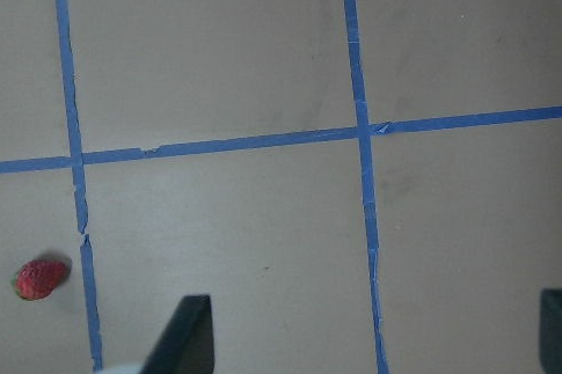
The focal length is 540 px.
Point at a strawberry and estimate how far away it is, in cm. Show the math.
Position in the image: (35, 281)
Edge pixels: (40, 259), (40, 298)
Apparent size = 298 − 259 = 39 px
Actual size ≈ 3.0 cm
Distance = focal length × actual size / apparent size = 540 × 3.0 / 39 = 41.5 cm
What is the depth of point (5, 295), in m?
0.454
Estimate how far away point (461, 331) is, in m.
0.463
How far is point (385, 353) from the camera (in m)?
0.462
